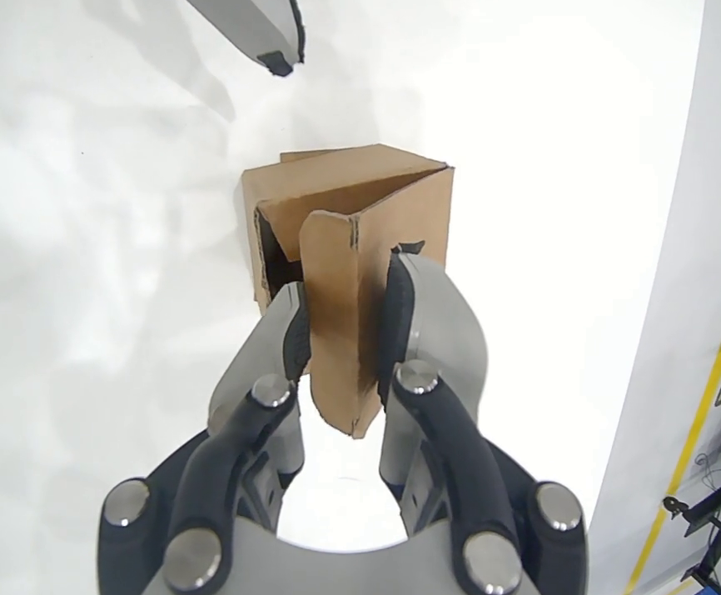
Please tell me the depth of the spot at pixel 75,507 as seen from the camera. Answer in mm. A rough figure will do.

270 mm

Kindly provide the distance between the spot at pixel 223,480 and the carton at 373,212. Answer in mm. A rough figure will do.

74 mm

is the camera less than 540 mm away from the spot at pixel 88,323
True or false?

true

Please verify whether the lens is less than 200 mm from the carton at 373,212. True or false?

true

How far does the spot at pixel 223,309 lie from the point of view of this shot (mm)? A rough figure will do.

244 mm

